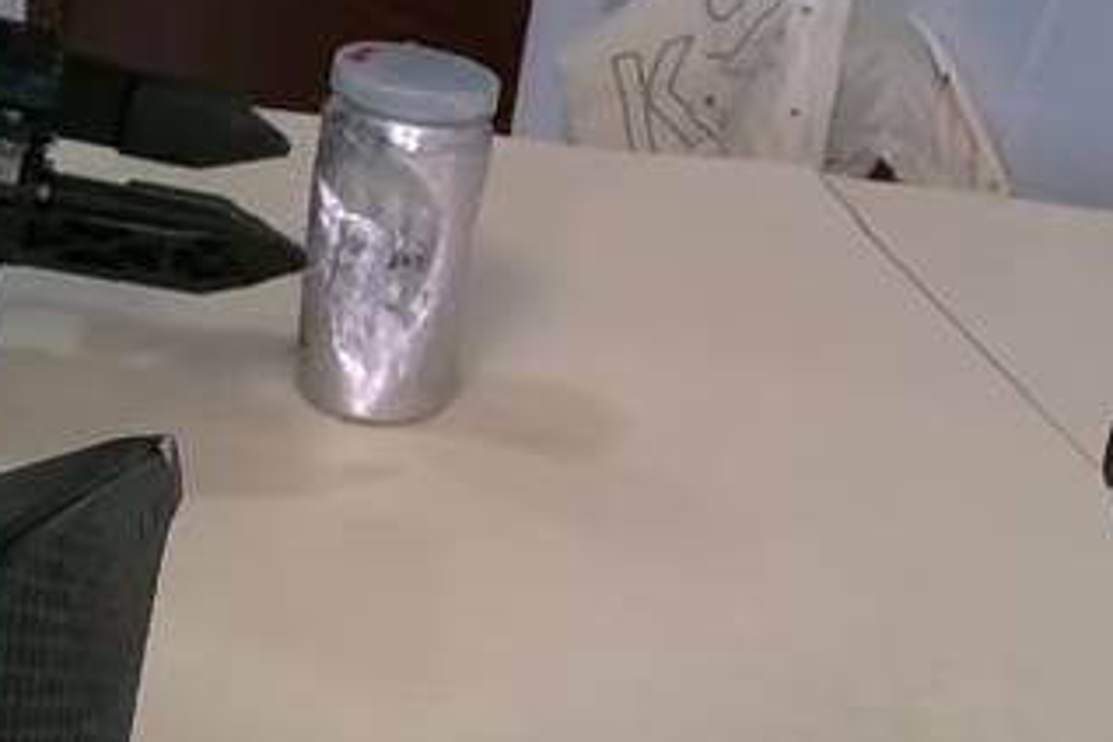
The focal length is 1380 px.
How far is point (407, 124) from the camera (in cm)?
39.3
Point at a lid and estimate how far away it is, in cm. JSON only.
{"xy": [400, 82], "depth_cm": 39.4}
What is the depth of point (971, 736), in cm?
35.2
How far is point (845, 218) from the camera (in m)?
0.717
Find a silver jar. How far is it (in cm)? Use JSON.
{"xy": [400, 176], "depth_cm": 39.7}
